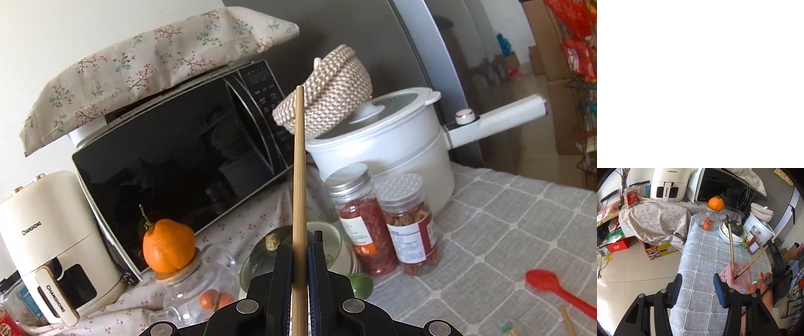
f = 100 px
the dark green squash at <736, 230> depth estimate ... 353 millimetres
the pink perforated basket at <740, 277> / the dark green squash at <736, 230> distance ... 237 millimetres
camera-to-point <661, 249> distance ... 558 millimetres
lens-to-pink perforated basket at <740, 277> distance ... 239 millimetres
nearest pick (point <751, 278>, point <664, 217>) ... point <751, 278>
the grey checked tablecloth at <705, 250> z distance from camera ... 345 millimetres
